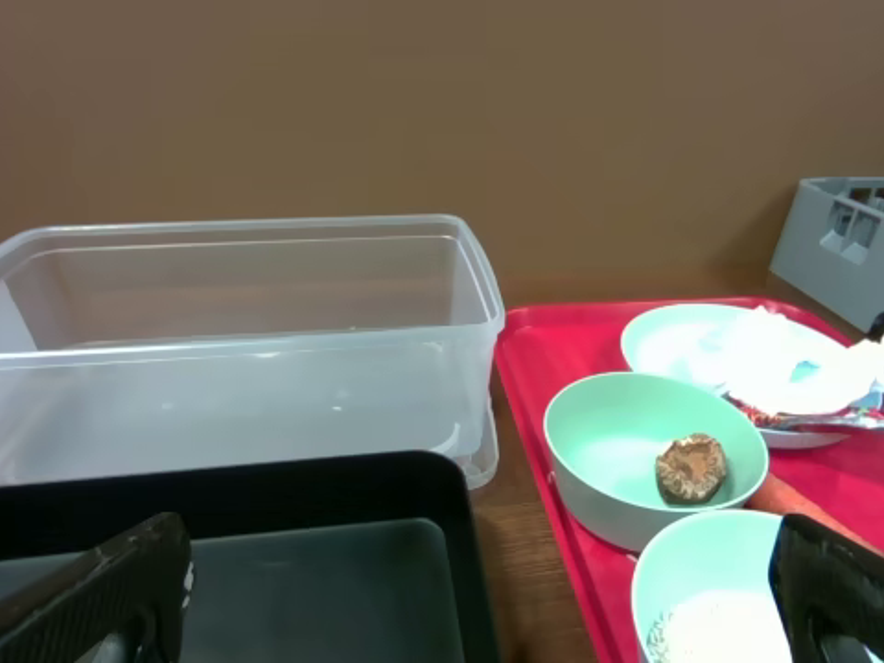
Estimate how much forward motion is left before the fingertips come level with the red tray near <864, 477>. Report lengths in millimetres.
221 mm forward.
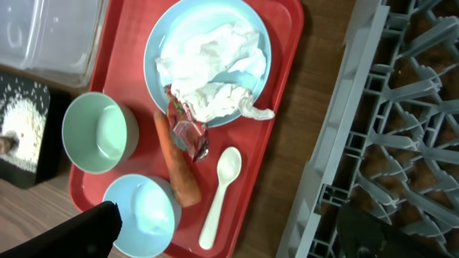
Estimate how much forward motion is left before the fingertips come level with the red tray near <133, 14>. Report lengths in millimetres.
339 mm forward.
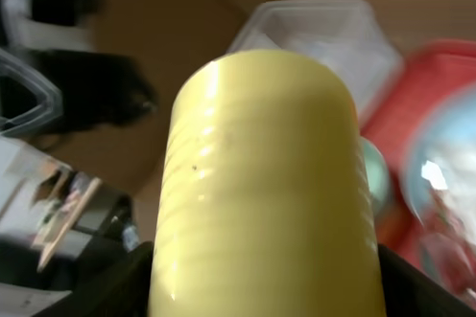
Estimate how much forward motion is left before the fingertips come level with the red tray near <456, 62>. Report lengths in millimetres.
312 mm forward.
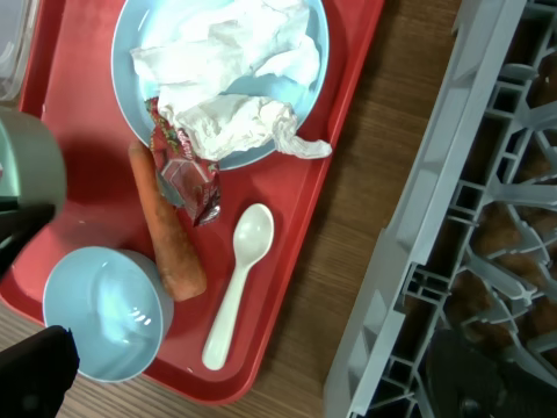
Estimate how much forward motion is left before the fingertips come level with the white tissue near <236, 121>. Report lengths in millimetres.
214 mm forward.
